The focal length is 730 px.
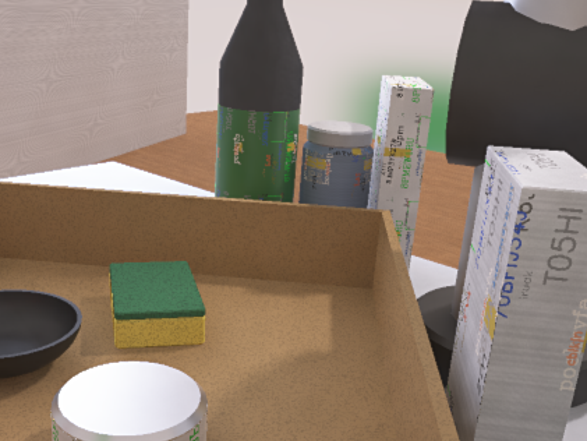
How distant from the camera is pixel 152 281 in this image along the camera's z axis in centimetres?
56.2

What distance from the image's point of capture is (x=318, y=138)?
669mm

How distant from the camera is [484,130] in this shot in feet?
1.51

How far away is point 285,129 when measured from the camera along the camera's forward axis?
0.65m

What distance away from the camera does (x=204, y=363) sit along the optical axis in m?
0.50

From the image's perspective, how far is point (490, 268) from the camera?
362 millimetres

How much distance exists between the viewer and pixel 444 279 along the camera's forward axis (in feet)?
2.30

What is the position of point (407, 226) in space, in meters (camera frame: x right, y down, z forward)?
(0.102, 0.006, 0.665)

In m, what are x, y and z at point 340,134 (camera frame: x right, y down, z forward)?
(0.042, -0.076, 0.661)

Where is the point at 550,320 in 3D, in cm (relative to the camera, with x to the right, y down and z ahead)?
(11.5, 4.5, 33.3)

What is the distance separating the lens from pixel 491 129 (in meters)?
0.46

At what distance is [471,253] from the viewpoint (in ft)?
1.36
